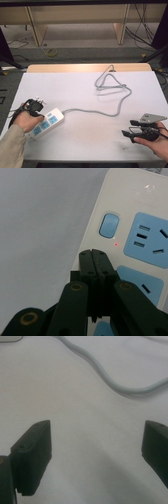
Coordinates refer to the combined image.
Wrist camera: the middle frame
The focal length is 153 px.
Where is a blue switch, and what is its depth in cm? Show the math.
Location: (109, 226)
Edges: (105, 236), (112, 214)
Apparent span = sqrt((112 - 105)**2 + (236 - 214)**2) = 23 px
Physical span ~ 1.8 cm
Depth = focal length * physical span / apparent span = 153 * 1.8 / 23 = 12.0 cm
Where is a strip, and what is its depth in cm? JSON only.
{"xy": [141, 199], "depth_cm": 11.4}
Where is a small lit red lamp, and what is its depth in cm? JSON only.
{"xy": [116, 243], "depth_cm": 11.3}
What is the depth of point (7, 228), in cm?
15.3
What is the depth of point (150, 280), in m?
0.108
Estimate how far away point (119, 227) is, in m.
0.114
